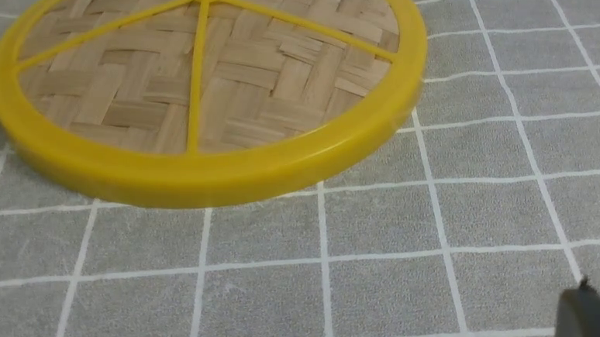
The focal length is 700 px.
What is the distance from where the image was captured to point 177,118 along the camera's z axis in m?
0.32

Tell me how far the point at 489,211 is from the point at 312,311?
0.09m

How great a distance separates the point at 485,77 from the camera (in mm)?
362

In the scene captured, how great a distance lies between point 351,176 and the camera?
0.32 metres

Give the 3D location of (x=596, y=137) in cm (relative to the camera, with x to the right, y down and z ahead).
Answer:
(13.9, -1.5, 32.3)

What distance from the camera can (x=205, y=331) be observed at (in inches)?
10.22

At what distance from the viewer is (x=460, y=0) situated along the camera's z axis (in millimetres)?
421

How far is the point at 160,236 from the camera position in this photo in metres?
0.30

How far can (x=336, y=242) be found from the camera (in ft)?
0.94

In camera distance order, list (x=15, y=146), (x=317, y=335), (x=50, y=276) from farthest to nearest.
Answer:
(x=15, y=146), (x=50, y=276), (x=317, y=335)

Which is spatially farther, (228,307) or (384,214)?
(384,214)

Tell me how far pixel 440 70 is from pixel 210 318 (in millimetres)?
186

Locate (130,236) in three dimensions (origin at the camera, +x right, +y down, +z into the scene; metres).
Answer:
(-0.070, 0.029, 0.299)

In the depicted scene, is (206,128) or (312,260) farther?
(206,128)

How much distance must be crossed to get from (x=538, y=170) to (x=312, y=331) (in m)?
0.13

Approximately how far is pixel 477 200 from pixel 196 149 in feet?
0.41

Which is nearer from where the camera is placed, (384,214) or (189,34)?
(384,214)

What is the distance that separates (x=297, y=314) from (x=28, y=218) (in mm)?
130

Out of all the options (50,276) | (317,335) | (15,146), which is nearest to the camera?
(317,335)

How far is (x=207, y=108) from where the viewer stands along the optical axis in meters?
0.32

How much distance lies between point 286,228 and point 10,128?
5.45 inches

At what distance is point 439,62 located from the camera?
376 mm

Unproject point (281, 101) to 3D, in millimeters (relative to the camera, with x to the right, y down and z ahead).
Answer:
(-9, -31, 323)
